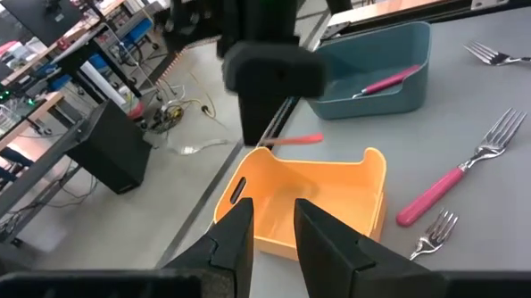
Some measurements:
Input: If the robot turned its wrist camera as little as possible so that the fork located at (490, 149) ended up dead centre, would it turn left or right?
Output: right
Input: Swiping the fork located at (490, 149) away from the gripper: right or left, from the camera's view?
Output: right
